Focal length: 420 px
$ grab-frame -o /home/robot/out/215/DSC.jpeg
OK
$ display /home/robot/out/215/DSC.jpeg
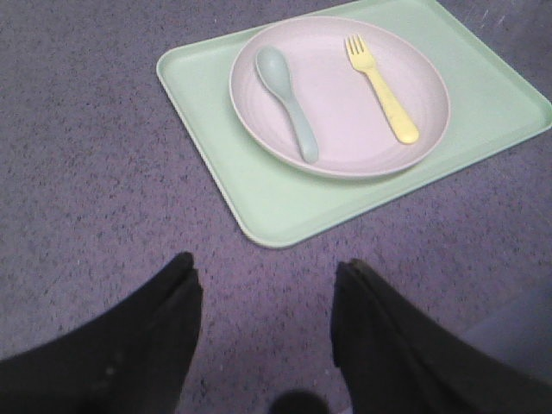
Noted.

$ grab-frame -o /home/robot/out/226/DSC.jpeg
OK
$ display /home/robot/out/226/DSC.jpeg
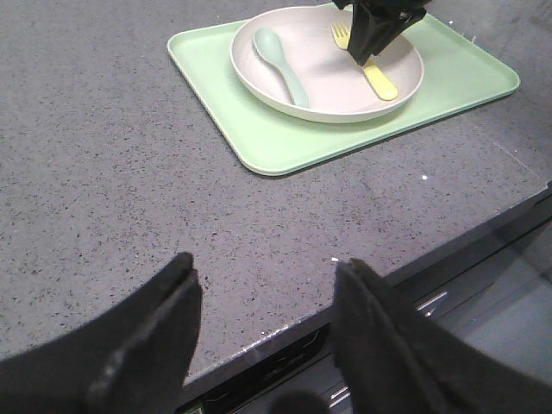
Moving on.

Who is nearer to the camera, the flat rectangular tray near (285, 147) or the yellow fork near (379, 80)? the flat rectangular tray
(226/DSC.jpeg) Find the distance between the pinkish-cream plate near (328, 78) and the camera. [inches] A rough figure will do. 20 in
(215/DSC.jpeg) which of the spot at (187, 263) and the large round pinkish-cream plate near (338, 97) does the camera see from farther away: the large round pinkish-cream plate near (338, 97)
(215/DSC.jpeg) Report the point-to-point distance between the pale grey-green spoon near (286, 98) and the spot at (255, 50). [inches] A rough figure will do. 3 in
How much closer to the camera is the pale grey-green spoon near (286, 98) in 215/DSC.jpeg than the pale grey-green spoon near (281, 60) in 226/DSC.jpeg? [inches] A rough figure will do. 3 in
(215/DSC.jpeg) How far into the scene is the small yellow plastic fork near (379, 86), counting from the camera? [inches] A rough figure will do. 18 in
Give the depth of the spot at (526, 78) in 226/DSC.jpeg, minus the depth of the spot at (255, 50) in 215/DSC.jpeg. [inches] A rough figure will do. 3 in
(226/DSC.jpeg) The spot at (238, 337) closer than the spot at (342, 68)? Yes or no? yes
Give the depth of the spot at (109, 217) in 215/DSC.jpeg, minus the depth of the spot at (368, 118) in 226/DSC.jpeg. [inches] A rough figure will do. -3 in
